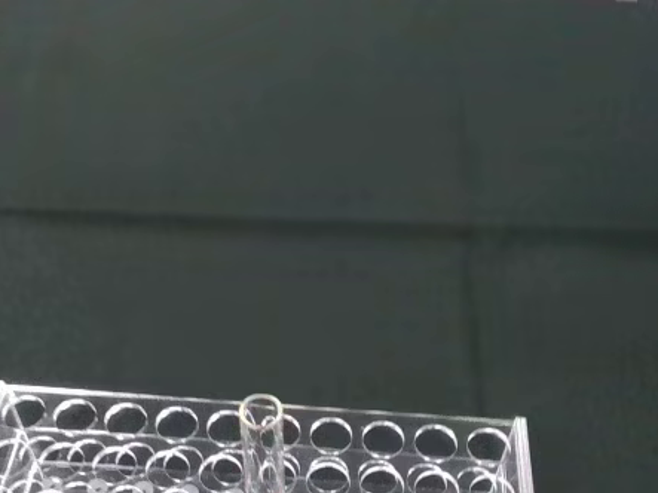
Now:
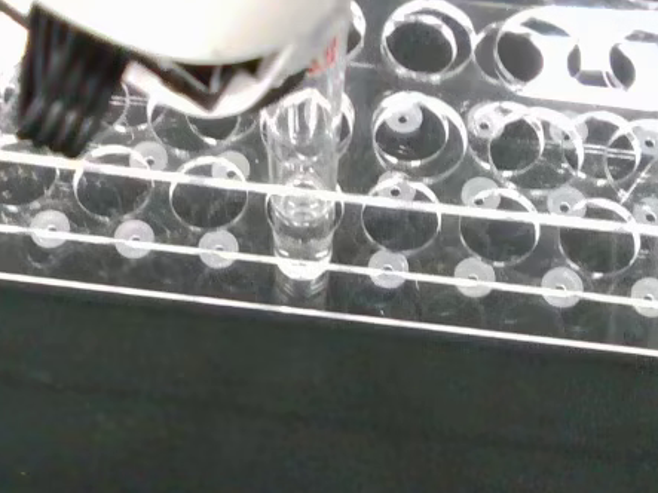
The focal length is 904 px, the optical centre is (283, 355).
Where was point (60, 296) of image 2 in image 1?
out of view
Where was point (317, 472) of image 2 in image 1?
out of view
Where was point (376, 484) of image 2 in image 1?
out of view
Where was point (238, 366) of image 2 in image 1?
out of view
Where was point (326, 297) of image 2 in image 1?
out of view
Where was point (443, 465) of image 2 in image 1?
out of view
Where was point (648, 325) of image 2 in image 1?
out of view
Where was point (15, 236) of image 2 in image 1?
out of view
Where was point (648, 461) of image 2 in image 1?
out of view
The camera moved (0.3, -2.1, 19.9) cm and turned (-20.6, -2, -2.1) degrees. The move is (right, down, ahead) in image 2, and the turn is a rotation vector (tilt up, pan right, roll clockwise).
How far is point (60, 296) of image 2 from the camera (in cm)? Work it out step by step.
Match in image 1: out of view, so can't triangulate
Depth by eye ~ 25.7 cm
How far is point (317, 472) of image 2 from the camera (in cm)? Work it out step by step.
Match in image 1: out of view, so can't triangulate
Depth by eye ~ 24.1 cm
